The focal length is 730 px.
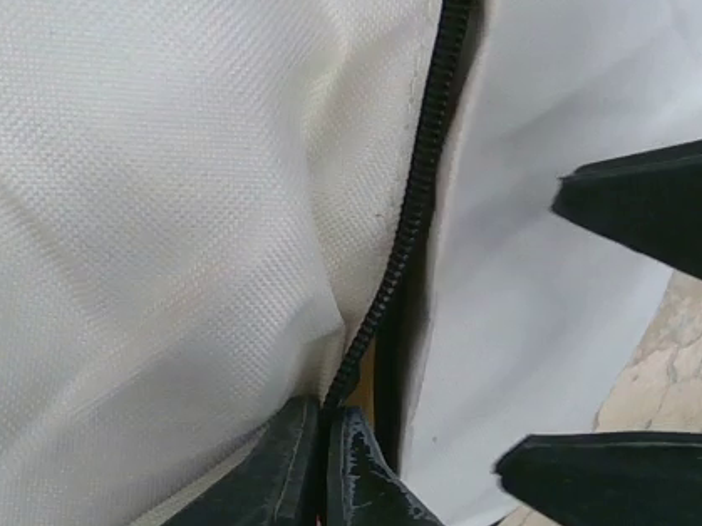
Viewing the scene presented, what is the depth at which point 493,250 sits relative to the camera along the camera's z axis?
19.0cm

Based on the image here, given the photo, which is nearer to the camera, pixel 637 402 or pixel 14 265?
pixel 14 265

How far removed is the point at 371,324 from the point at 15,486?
72 mm

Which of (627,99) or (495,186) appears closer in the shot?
(495,186)

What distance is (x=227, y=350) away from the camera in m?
0.129

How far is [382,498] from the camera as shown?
0.297ft

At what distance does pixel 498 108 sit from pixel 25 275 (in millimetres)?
111

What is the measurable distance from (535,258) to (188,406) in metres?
0.116

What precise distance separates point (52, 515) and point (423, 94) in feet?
0.345

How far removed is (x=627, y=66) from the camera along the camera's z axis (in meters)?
0.206

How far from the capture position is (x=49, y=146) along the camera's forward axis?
0.111 meters

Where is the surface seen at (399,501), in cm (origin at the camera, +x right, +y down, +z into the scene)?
(0.6, 3.0, 9.0)

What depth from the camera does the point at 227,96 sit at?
12.1cm

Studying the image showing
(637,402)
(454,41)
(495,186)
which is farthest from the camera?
(637,402)

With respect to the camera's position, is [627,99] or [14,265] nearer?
[14,265]

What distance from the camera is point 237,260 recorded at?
12.7 centimetres

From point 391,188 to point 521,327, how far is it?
8.6 centimetres

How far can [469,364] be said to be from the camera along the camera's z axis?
0.659 ft

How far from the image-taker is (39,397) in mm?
121

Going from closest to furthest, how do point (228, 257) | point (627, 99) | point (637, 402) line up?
point (228, 257), point (627, 99), point (637, 402)

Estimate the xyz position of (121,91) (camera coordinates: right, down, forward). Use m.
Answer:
(-0.036, -0.027, 0.114)

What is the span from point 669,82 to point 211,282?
16.9 centimetres

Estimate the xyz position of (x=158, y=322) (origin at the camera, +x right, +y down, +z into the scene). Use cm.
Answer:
(-3.3, 1.0, 12.5)
